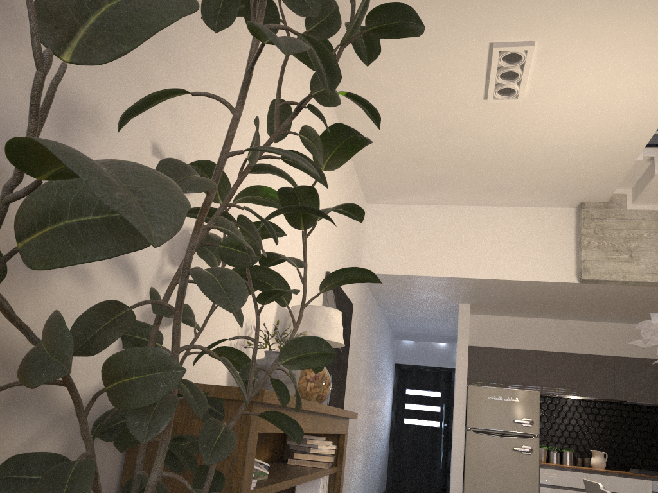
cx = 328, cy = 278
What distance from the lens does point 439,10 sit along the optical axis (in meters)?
3.42

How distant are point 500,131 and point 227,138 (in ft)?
13.5

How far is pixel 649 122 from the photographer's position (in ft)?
14.2

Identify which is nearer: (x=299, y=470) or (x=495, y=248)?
(x=299, y=470)

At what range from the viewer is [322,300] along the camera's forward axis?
14.8ft

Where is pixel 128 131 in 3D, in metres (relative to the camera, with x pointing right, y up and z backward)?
(-0.63, 0.46, -1.78)

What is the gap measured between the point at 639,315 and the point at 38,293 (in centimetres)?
707

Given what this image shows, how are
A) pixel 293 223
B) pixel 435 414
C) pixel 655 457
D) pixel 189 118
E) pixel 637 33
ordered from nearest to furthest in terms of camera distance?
pixel 293 223, pixel 189 118, pixel 637 33, pixel 655 457, pixel 435 414

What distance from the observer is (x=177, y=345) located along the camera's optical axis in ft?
3.49

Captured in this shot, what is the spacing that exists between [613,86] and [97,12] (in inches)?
163

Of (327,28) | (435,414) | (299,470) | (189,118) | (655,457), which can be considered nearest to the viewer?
(327,28)

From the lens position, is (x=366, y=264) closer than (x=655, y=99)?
No

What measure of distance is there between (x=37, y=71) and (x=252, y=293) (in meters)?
1.09

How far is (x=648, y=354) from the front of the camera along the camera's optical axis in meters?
7.23

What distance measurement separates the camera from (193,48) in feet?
7.15

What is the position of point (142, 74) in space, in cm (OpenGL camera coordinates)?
(-60, 66, -184)

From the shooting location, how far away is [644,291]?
5.84 m

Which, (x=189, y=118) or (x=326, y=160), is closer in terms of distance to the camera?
(x=326, y=160)

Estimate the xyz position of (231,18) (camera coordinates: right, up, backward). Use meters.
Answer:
(-0.23, 0.61, -1.34)

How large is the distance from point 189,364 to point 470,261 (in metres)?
4.37

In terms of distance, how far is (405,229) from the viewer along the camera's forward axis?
6319mm

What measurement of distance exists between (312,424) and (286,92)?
193cm

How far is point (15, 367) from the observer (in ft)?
4.48
